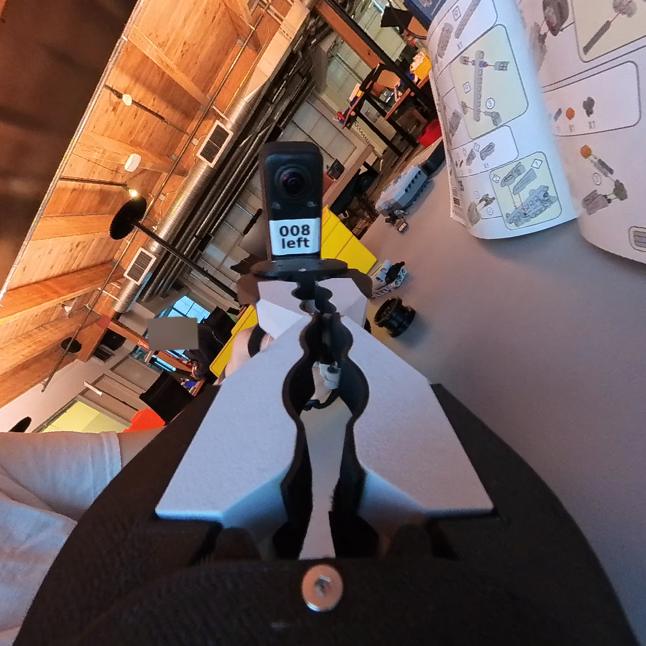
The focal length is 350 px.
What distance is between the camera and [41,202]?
2.796 metres

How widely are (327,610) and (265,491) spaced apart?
24 millimetres

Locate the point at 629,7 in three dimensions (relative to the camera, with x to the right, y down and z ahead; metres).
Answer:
(0.087, -0.088, 0.104)

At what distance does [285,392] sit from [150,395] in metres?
2.734

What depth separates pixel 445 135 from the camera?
0.258m

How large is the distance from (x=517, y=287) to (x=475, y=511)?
167 mm

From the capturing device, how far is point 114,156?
4.674m

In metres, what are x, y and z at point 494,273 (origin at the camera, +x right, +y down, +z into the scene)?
(0.112, -0.030, 0.226)

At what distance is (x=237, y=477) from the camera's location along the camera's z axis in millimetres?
68

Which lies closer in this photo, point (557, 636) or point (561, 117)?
point (557, 636)

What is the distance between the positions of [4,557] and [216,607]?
39.0 cm

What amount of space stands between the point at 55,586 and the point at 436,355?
207 mm

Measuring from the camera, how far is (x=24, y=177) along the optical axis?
270.3cm

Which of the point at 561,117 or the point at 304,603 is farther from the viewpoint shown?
the point at 561,117

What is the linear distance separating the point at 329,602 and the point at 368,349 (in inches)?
2.73

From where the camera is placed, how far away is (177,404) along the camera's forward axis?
8.610ft

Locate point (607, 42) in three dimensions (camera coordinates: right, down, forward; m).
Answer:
(0.090, -0.087, 0.114)

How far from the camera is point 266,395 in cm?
9.0

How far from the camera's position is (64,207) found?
4768mm

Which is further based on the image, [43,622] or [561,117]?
[561,117]

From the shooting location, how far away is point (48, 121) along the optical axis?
8.464ft
